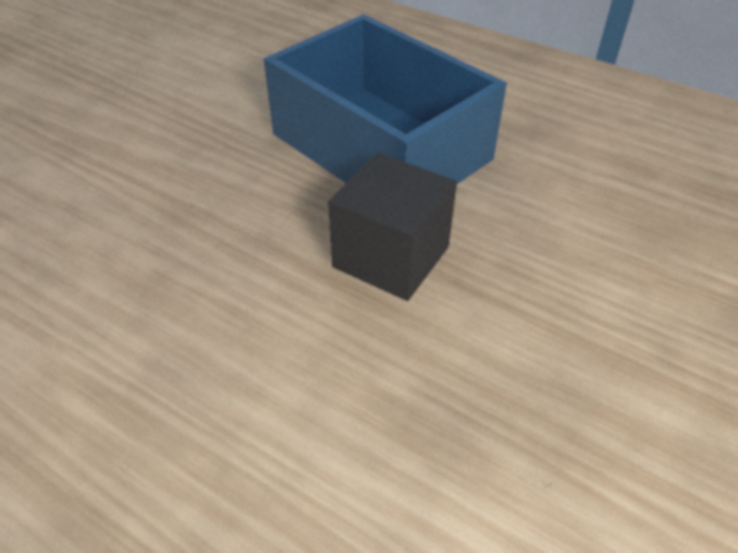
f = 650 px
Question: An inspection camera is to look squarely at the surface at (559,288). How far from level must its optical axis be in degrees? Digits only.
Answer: 90

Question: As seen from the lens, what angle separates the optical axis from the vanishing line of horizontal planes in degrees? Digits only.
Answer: 47

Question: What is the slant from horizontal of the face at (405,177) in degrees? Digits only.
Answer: 0

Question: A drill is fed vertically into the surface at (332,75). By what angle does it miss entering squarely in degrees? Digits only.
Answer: 90

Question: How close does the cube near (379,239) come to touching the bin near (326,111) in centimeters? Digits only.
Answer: 0.5

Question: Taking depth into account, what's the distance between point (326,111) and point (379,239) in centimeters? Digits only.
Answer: 11.9

